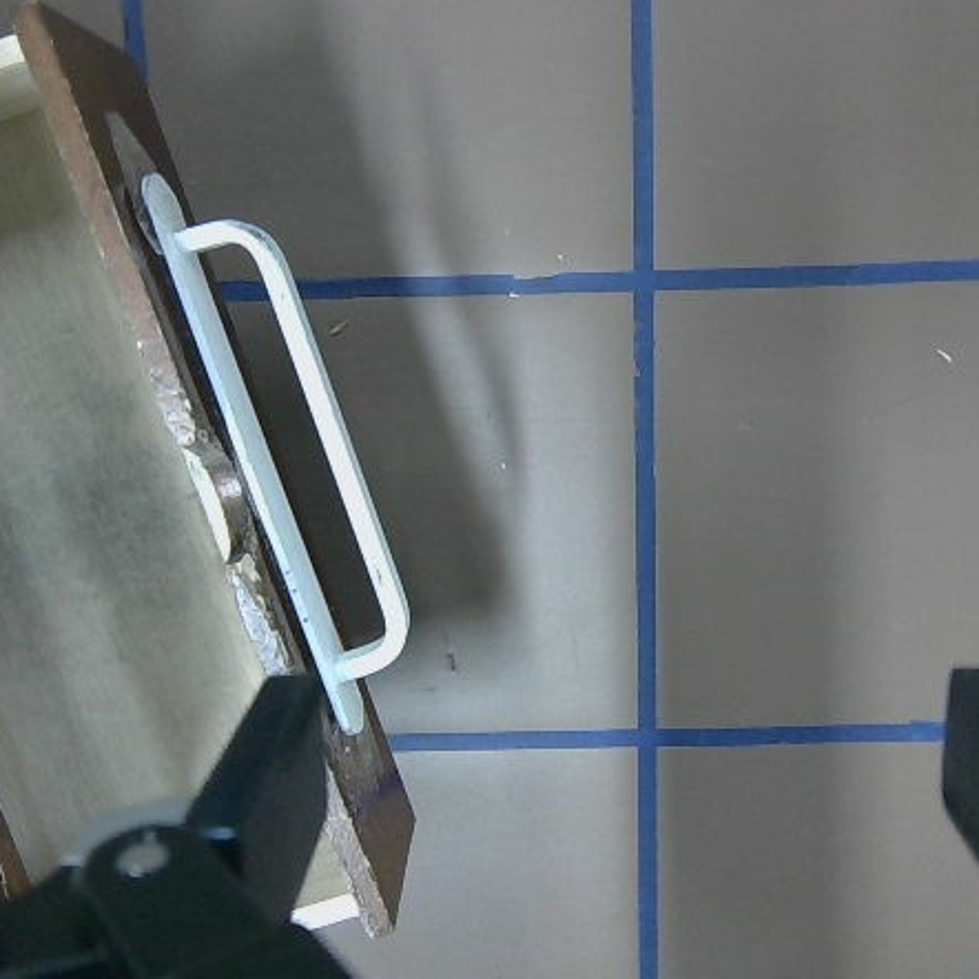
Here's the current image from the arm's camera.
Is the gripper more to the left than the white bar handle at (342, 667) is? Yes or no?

no

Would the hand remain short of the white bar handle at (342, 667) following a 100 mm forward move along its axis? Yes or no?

yes

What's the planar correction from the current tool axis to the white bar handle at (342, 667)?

left 96 mm; down 90 mm

